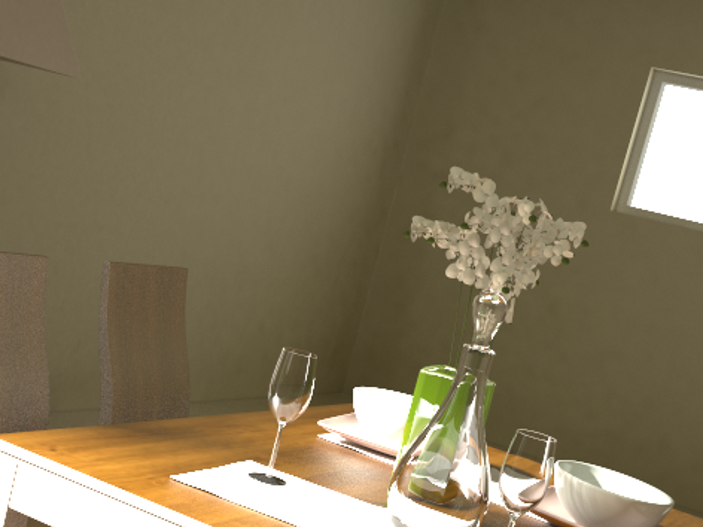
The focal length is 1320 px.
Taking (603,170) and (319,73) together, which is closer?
(319,73)

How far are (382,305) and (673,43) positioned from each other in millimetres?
2335

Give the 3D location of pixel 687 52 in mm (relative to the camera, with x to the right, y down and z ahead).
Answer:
(1896, -1183, 7714)

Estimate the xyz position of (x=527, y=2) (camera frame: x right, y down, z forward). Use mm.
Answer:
(1052, -1558, 8145)

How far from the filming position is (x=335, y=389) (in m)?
8.43

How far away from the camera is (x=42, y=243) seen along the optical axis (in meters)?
5.51

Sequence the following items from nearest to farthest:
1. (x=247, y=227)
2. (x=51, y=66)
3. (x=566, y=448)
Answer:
(x=51, y=66), (x=247, y=227), (x=566, y=448)

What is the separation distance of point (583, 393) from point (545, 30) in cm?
218

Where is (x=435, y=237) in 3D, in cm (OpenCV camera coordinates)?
(15, -4, 232)

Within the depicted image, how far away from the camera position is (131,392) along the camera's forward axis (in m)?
3.06

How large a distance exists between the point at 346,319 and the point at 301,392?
19.9 feet

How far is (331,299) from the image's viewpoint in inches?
317

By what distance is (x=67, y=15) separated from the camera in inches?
209

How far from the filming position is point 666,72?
25.8 ft

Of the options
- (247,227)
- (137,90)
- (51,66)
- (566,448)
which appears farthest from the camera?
(566,448)

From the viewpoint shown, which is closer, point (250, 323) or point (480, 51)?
point (250, 323)

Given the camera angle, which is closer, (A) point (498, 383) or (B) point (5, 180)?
(B) point (5, 180)

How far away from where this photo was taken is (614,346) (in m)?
7.79

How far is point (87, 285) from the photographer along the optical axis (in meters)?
5.85

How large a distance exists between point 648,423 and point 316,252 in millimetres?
2161

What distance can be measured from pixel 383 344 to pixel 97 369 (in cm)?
273

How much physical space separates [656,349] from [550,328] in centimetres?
64

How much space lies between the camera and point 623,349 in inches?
306
